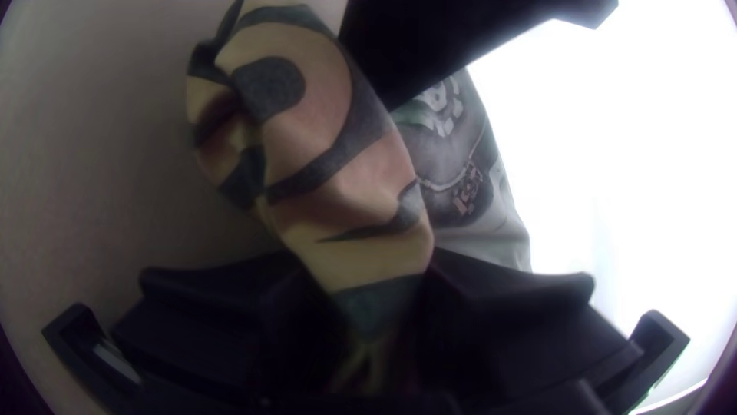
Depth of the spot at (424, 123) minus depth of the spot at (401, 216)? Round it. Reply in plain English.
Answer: Seen from the camera, the spot at (424, 123) lies further off than the spot at (401, 216) by about 4 cm.
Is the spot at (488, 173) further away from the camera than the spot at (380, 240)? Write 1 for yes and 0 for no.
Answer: 1
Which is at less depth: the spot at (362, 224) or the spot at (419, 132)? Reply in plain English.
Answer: Of the spot at (362, 224) and the spot at (419, 132), nearest the camera position is the spot at (362, 224).
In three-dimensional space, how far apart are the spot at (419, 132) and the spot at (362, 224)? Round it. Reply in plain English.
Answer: The direct distance between the spot at (419, 132) and the spot at (362, 224) works out to 5 cm.
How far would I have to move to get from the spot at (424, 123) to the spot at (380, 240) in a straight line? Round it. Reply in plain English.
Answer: A straight line from the spot at (424, 123) to the spot at (380, 240) would be 6 cm long.
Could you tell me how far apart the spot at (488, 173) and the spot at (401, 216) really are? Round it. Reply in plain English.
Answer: A string stretched from the spot at (488, 173) to the spot at (401, 216) would measure 8 cm.
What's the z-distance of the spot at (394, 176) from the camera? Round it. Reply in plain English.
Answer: The spot at (394, 176) appears at a camera distance of 7 cm.
